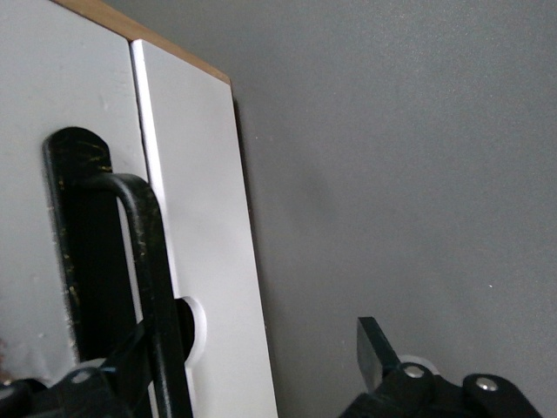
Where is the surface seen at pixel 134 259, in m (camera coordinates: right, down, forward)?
(-0.056, 0.018, 0.128)

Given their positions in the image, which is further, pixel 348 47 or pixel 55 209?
pixel 348 47

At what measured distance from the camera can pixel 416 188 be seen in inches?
9.59

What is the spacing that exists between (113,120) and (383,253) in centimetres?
19.9

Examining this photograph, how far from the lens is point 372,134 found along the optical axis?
25.0cm

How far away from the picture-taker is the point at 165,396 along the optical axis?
0.423 ft

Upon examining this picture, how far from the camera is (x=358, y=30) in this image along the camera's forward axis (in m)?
0.246

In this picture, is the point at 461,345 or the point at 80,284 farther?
the point at 461,345

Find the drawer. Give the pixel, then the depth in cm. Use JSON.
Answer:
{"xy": [199, 235], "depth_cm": 20.5}

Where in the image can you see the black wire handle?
(144, 261)

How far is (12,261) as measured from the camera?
0.372ft

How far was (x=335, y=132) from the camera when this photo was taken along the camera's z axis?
0.850 feet

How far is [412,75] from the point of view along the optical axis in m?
0.237

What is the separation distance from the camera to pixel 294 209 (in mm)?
275

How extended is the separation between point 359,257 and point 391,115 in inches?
4.28

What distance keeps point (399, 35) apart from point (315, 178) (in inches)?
4.65

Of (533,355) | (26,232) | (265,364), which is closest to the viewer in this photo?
(26,232)

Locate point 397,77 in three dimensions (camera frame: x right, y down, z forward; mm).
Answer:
(83, -97, 241)

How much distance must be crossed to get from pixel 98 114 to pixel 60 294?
3.15 inches
